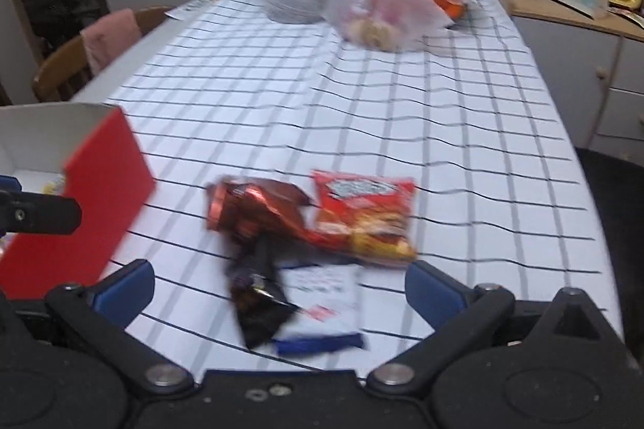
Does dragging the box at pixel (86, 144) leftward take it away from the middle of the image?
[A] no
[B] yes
[B] yes
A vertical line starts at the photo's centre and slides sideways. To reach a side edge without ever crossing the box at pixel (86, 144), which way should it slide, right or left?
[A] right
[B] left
[A] right
